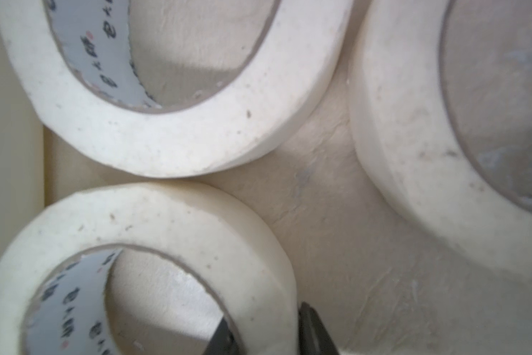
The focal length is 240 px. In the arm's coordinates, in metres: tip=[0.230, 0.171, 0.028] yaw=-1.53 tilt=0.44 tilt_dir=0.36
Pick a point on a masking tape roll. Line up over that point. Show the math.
Masking tape roll: at (49, 353)
Where the gripper would land: (272, 323)
Gap right in the picture: about -0.087 m
Gap up in the picture: about -0.011 m
Picture right, in the arm's axes = (cos(yaw), sin(yaw)) = (cos(-1.53), sin(-1.53)) = (0.041, -0.999)
Picture up, in the arm's axes = (-sin(yaw), cos(yaw)) = (0.999, 0.041)
Move = gap right * picture right + gap up * picture up = -0.087 * (0.041, -0.999) + (-0.011) * (0.999, 0.041) = (-0.015, 0.086) m
Goal = tip + move = (0.230, 0.171) + (-0.015, 0.086) = (0.215, 0.257) m
Distance to move = sqrt((-0.015)^2 + 0.086^2) = 0.087 m
Lined up to begin with (within 0.02 m)? 0.087 >= 0.02, so no
